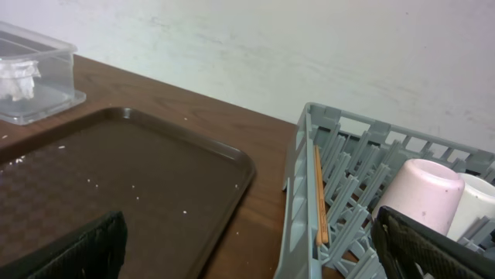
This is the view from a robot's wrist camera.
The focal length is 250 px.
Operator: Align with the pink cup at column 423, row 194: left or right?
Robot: The answer is right.
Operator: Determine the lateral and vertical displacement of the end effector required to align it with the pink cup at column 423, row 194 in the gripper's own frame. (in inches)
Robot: In the gripper's frame, pointing the fingers straight at the pink cup at column 423, row 194 calls for a shift of 7.2 inches to the right and 3.5 inches down.
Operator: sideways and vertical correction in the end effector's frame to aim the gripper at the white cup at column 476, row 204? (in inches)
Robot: Move the gripper 10.7 inches to the right and 4.8 inches down.
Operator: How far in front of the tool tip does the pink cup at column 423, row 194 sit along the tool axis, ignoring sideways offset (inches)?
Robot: 5.5 inches more.
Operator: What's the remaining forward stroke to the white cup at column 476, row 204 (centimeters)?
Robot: I'd say 16.5 centimeters.
